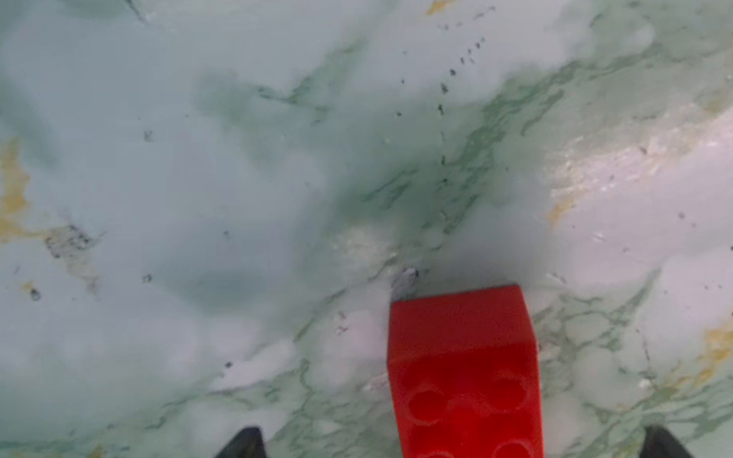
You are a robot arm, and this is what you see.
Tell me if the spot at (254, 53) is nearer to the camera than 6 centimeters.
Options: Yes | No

No

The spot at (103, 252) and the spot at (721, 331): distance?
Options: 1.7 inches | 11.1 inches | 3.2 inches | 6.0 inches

6.0 inches

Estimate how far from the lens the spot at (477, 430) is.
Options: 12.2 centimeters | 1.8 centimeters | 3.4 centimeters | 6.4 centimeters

12.2 centimeters

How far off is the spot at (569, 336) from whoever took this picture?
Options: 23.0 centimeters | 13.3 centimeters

13.3 centimeters

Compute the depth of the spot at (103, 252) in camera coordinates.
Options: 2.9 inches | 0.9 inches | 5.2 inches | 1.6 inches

5.2 inches

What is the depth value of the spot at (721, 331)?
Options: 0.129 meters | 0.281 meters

0.129 meters

